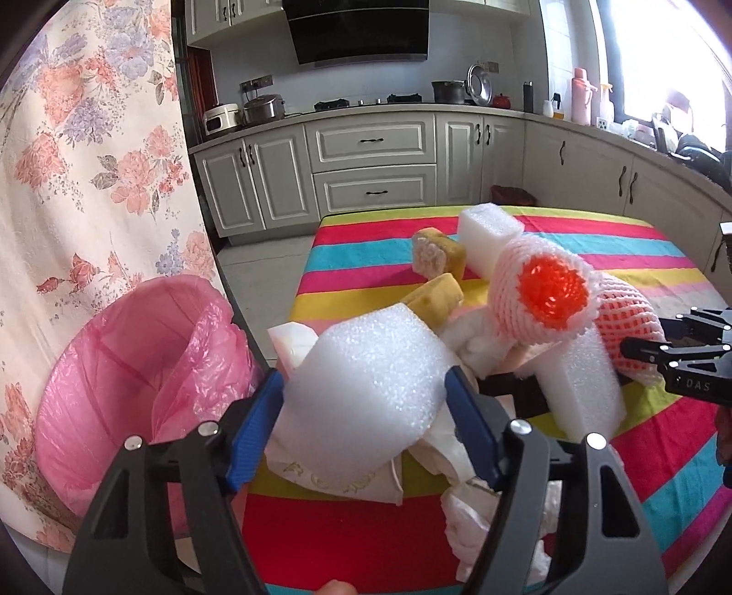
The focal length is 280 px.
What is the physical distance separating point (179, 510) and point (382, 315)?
0.171m

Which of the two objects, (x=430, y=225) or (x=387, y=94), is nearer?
(x=430, y=225)

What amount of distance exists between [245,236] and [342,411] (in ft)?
6.548

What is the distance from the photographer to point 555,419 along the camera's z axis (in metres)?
0.154

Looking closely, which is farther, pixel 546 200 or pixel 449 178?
pixel 449 178

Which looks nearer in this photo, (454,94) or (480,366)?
(480,366)

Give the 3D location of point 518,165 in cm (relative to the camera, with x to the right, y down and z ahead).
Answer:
(99.2, -86.9, 146.7)

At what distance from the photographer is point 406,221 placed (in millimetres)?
439

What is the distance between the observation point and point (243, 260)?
172.1 cm

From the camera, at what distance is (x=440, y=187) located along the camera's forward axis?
160.7 cm

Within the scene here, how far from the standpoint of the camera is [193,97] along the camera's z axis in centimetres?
143.0

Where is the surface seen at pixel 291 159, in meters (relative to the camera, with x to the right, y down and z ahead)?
(-0.431, -0.847, 1.493)

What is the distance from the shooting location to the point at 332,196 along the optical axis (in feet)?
5.427

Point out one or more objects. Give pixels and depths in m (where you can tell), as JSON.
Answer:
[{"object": "floral curtain", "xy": [87, 160]}, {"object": "white foam block", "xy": [366, 389], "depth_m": 0.096}, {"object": "pink bag", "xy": [133, 380], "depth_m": 0.257}]

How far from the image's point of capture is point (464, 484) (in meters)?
0.124

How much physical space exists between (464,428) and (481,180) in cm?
181.9

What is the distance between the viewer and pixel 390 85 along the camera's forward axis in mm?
1595

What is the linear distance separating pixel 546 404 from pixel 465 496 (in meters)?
0.111
